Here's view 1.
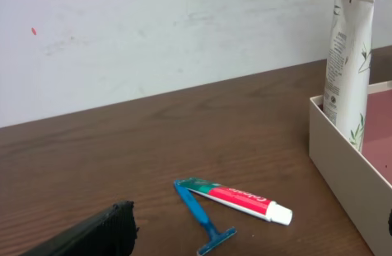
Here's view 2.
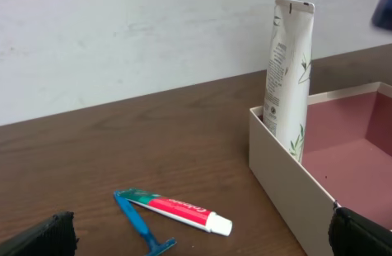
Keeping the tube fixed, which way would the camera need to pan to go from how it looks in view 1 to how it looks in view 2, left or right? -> Right
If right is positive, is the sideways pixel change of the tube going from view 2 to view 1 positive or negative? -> Positive
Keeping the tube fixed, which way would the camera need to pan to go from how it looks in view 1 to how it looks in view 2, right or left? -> Right
